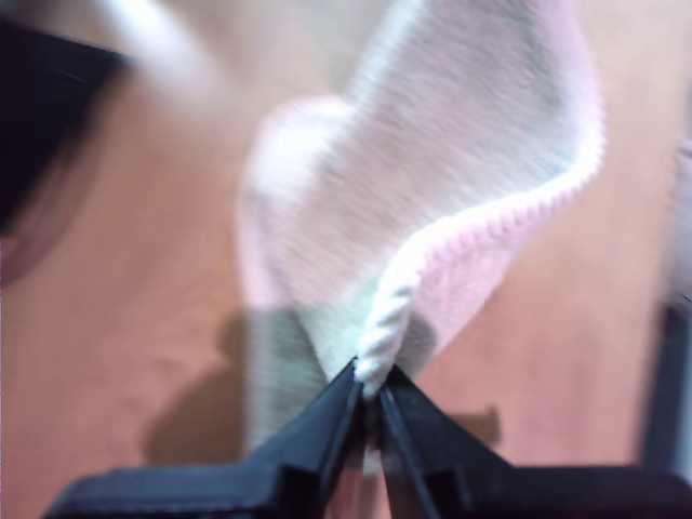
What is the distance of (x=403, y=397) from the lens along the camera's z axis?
0.345 feet

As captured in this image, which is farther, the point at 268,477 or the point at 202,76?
the point at 202,76

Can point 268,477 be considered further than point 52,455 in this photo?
No

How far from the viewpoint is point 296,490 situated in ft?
0.20

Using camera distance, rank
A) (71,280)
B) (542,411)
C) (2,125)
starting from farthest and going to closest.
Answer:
(2,125), (71,280), (542,411)

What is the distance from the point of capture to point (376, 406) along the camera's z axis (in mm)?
114

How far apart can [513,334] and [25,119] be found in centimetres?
41.3

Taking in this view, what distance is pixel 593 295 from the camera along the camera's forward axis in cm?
30.1

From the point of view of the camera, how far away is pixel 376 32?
401 millimetres

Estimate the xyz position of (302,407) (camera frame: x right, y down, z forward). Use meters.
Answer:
(-0.031, 0.085, 0.294)

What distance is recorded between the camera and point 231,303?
1.076 feet

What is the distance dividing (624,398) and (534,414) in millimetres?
51

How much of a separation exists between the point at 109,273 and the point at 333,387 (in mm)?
292

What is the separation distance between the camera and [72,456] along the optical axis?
0.30 metres

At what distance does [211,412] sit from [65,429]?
9.5 centimetres

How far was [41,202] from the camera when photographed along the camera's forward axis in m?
0.38

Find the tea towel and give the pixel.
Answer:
[433,162]

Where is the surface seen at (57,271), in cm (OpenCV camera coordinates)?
(-21.2, 0.5, 35.3)
